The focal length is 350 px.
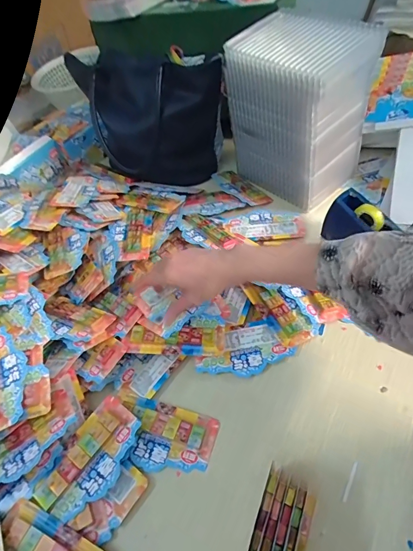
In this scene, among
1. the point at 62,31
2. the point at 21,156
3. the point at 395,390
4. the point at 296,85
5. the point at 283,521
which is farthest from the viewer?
the point at 62,31

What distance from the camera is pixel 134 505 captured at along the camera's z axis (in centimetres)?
40.7

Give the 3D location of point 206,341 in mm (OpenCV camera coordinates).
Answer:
(0, 93, 490)

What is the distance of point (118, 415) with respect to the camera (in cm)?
44.7

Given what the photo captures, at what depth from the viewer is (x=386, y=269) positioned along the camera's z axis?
1.127ft

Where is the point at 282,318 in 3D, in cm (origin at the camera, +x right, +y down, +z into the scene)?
(11.3, 6.4, 51.9)

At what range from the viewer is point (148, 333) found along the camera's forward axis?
49.8 cm

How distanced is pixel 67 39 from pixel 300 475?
133.3 centimetres

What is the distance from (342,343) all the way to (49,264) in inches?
18.96

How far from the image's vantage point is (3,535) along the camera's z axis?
0.37 m

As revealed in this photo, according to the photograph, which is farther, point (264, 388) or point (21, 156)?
point (21, 156)

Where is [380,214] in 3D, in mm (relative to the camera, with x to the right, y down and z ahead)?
(266, -93, 533)

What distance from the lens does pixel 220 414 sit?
0.46m

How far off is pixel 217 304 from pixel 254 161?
1.071 feet

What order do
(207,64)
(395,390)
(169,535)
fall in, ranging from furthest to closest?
(207,64), (395,390), (169,535)

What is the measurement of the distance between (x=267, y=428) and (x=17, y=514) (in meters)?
0.30

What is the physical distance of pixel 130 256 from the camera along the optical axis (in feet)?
2.01

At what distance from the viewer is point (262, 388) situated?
47.5 cm

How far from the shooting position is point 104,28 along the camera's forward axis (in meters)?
0.79

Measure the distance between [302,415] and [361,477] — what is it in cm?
8.9

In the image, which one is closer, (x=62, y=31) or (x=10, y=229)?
(x=10, y=229)

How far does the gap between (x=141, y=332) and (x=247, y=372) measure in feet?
0.53

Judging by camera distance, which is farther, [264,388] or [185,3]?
[185,3]
